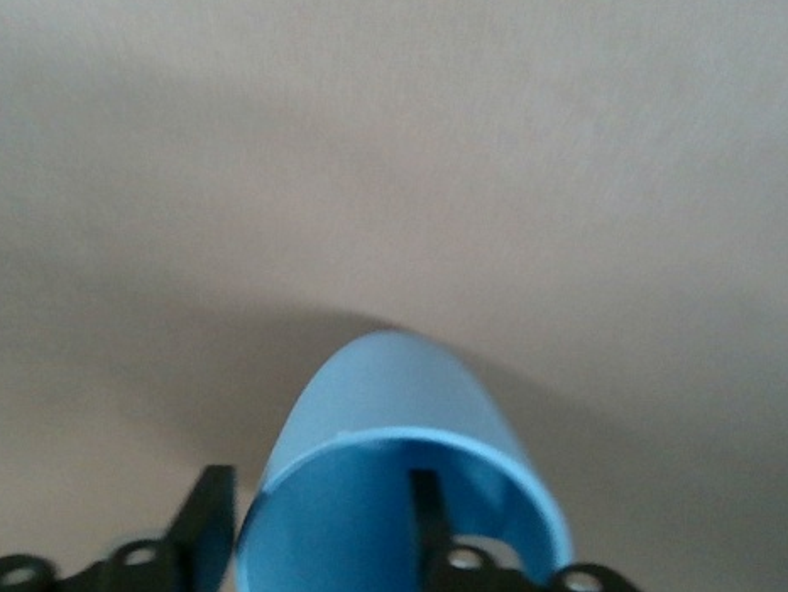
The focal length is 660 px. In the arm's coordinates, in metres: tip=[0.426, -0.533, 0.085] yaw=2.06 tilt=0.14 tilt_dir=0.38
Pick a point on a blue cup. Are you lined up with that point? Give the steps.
Blue cup: pixel (327, 577)
Going straight down, the gripper lands at: (335, 400)
Error right in the picture ≈ 0.000 m
Error up in the picture ≈ -0.023 m
Picture right, in the arm's axes = (cos(yaw), sin(yaw)) = (cos(2.06), sin(2.06)) = (-0.470, 0.883)
Picture up, in the arm's axes = (-sin(yaw), cos(yaw)) = (-0.883, -0.470)
Move = error right * picture right + error up * picture up = 0.000 * (-0.470, 0.883) + (-0.023) * (-0.883, -0.470) = (0.020, 0.011) m
Target = tip + move = (0.426, -0.533) + (0.020, 0.011) = (0.446, -0.522) m
Distance to move = sqrt(0.020^2 + 0.011^2) = 0.023 m
Lined up (within 0.02 m)? 0.023 >= 0.02, so no
